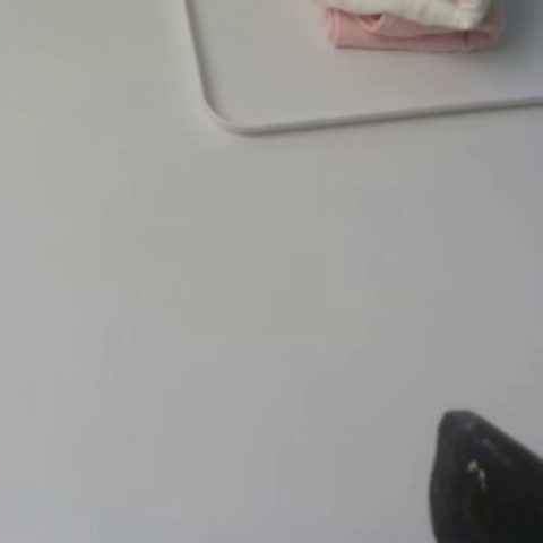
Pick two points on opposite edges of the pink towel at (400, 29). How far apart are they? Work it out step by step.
True size: about 13.3 cm
Edges: (329, 33), (504, 25)
Size in the image = sqrt((504 - 329)^2 + (33 - 25)^2) = 175 px
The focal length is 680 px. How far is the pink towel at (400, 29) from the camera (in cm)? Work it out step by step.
Distance = focal length * true size / size in the image = 680 * 13.3 / 175 = 51.7 cm
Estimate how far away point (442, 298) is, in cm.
45.6
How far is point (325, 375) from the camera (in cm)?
42.5
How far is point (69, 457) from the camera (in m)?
0.393
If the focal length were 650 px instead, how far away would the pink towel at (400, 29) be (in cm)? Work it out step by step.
Distance = focal length * true size / size in the image = 650 * 13.3 / 175 = 49.4 cm
